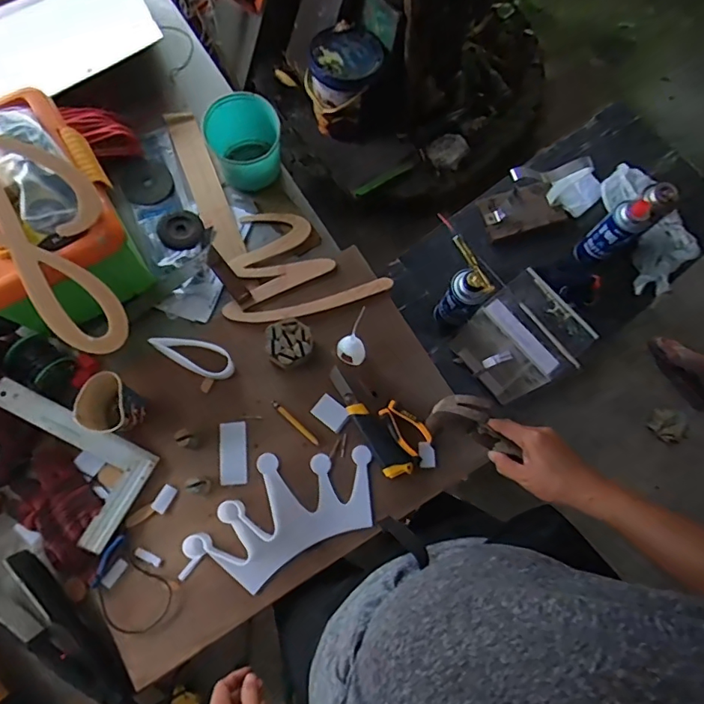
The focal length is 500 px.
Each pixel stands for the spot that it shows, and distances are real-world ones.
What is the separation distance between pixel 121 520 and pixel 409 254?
72.7 centimetres

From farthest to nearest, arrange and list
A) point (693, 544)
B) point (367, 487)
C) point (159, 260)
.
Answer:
point (159, 260) → point (367, 487) → point (693, 544)

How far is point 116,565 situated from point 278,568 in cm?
23.1

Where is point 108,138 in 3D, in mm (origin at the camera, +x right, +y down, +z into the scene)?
(-418, -367, 852)

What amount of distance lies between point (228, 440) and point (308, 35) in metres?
1.395

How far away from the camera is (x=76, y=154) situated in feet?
2.246

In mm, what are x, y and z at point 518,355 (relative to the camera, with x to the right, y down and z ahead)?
(270, 5, 802)

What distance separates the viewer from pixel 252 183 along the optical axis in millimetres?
848

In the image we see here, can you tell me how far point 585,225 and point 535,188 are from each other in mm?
140

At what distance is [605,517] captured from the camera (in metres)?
0.550

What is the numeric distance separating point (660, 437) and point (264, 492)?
55.49 inches

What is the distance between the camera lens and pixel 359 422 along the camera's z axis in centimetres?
75.8

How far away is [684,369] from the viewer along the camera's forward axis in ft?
4.572

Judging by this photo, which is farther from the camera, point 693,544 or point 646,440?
point 646,440

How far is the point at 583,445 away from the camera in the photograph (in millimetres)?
1523

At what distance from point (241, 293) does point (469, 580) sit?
0.555 metres

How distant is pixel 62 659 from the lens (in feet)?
2.171

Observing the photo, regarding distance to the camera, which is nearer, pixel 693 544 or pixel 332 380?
pixel 693 544

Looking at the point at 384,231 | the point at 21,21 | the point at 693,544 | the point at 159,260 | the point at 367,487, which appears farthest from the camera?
the point at 384,231

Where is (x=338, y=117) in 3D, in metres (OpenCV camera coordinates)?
(-0.040, -0.718, 1.520)

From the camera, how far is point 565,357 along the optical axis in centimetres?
79.5

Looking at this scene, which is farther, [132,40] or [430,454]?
[132,40]

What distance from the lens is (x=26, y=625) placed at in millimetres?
666
